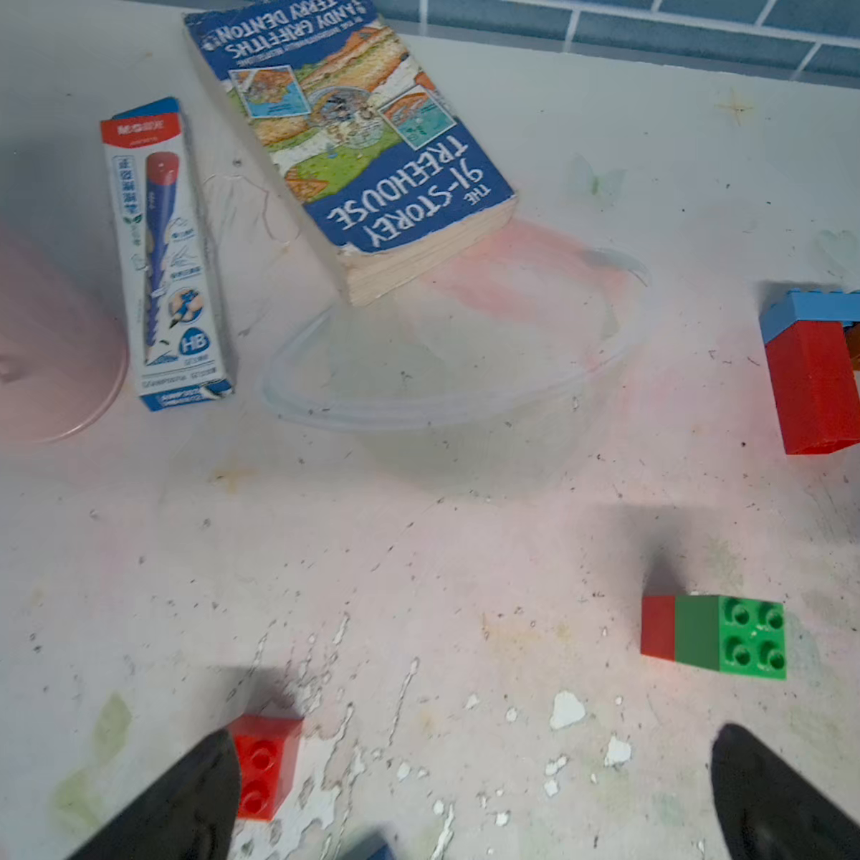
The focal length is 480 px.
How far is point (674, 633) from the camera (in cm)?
25.4
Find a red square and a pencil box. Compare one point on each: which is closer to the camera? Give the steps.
Red square: at (268, 739), depth: about 22.8 cm
Pencil box: at (182, 374), depth: about 27.9 cm
Compare the depths: 22.8 < 27.9
Answer: red square
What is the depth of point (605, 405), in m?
0.318
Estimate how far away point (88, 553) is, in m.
0.266
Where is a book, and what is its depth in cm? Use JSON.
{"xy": [397, 186], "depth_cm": 30.6}
